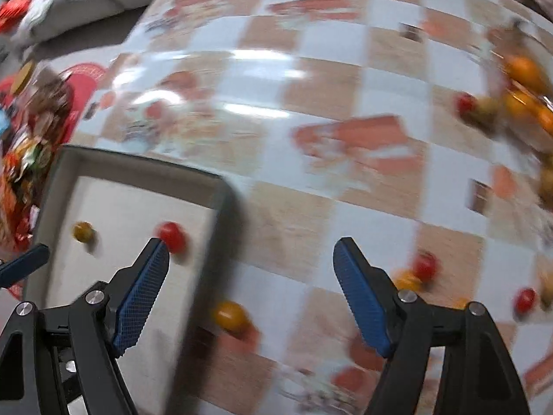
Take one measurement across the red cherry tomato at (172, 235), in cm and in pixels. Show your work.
Actual size: about 2.6 cm
Edge pixels: (162, 223), (184, 249)
Size in pixels = sqrt((184 - 162)^2 + (249 - 223)^2) = 34 px
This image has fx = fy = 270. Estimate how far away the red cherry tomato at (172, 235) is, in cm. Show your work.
Distance = focal length * actual size / size in pixels = 270 * 2.6 / 34 = 20.6 cm
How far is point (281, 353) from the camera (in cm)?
16.1
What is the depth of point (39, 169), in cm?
47.3
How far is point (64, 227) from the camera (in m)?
0.249
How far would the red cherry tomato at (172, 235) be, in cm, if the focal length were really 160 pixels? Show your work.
Distance = focal length * actual size / size in pixels = 160 * 2.6 / 34 = 12.2 cm
